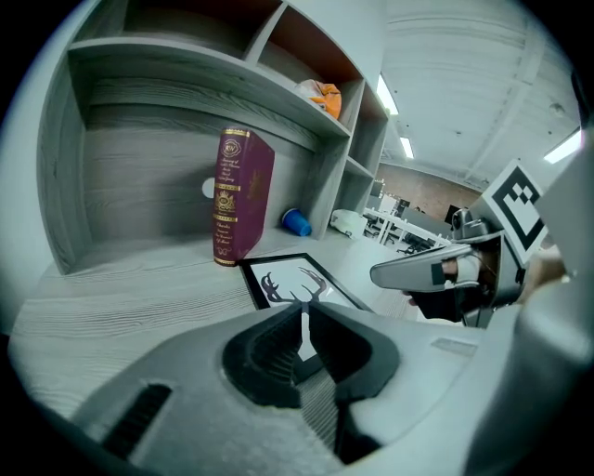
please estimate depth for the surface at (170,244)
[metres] The camera is 0.227 m from the surface at (170,244).
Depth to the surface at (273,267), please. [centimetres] Roughly 24.8 cm from the viewpoint.
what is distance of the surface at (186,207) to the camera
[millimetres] Looks like 268 mm.
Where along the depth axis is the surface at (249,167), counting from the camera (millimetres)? Looks like 194 mm.
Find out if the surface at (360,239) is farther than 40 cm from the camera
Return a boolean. True
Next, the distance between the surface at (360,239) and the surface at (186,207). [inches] Roughly 24.4 in.
